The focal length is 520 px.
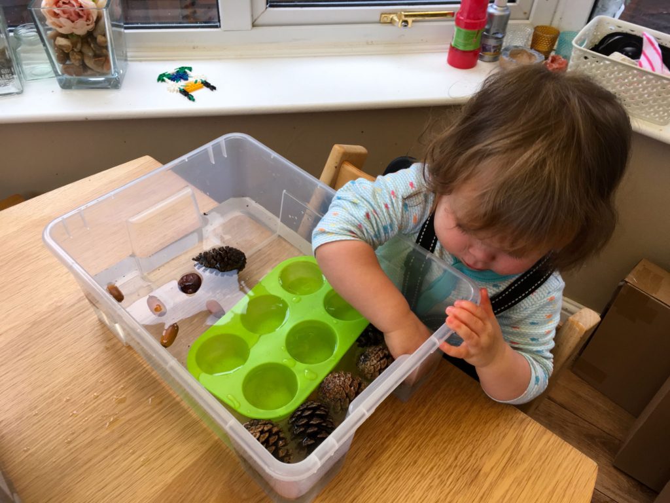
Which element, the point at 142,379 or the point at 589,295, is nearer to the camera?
the point at 142,379

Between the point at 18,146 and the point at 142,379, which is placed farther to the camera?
the point at 18,146

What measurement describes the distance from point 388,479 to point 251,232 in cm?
41

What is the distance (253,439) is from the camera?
16.1 inches

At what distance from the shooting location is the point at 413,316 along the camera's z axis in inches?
22.8

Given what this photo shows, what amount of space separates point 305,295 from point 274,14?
740mm

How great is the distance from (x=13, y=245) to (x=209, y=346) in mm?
304

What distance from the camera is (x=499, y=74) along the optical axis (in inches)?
22.5

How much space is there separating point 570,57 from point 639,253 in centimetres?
48

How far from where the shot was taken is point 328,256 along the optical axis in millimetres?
624

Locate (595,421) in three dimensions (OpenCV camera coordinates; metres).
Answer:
(0.63, 0.41, 1.25)

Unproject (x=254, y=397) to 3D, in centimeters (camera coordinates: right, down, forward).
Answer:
(-9, 16, 57)

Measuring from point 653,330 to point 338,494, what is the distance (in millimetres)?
934

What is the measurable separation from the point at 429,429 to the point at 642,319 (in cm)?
82

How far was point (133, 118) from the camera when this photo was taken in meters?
1.00

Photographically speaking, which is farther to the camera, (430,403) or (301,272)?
(301,272)

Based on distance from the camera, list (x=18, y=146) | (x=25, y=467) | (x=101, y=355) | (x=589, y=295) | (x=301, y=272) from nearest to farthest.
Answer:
(x=25, y=467) < (x=101, y=355) < (x=301, y=272) < (x=18, y=146) < (x=589, y=295)

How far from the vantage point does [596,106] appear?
0.51m

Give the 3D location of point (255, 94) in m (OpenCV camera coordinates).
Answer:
(-0.16, -0.32, 1.05)

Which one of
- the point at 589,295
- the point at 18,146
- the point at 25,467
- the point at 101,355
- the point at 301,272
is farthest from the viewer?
the point at 589,295

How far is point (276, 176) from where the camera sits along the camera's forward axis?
0.74 m

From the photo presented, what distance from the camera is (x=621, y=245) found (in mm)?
1223

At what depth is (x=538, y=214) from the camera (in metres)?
0.49
